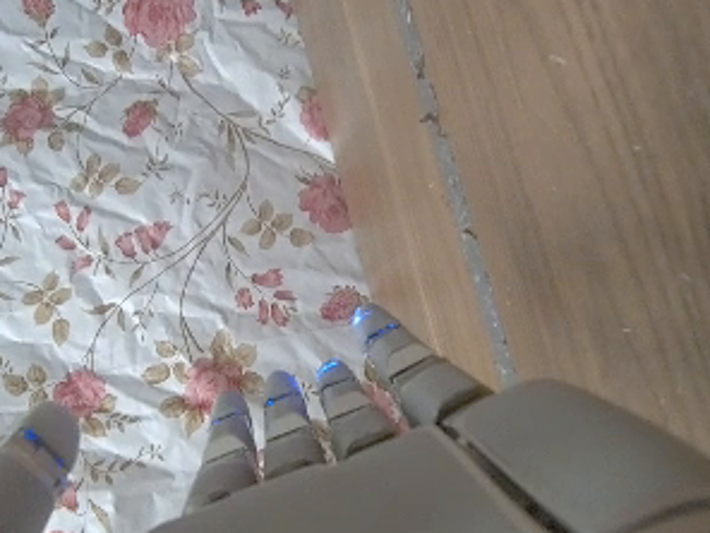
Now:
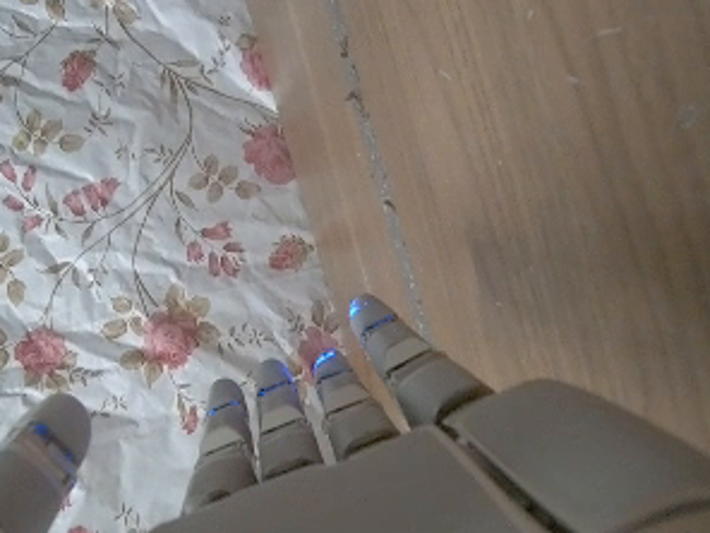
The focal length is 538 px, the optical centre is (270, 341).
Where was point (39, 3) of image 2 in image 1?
[107, 57]
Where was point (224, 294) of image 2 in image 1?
[272, 343]
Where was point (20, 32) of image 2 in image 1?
[87, 83]
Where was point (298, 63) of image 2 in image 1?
[362, 102]
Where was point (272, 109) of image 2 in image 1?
[329, 159]
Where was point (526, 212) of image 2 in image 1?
[678, 204]
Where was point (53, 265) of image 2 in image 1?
[100, 305]
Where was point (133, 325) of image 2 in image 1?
[176, 371]
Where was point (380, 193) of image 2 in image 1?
[457, 223]
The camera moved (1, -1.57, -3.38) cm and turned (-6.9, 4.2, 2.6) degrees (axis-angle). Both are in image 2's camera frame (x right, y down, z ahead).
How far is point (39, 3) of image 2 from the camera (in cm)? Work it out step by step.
Match in image 1: (107, 57)
Lens distortion: small, but non-square pixels can throw off triangulation
Depth by eye ≈ 55.8 cm
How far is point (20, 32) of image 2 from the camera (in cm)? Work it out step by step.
Match in image 1: (87, 83)
Lens distortion: small, but non-square pixels can throw off triangulation
Depth by eye ≈ 55.8 cm
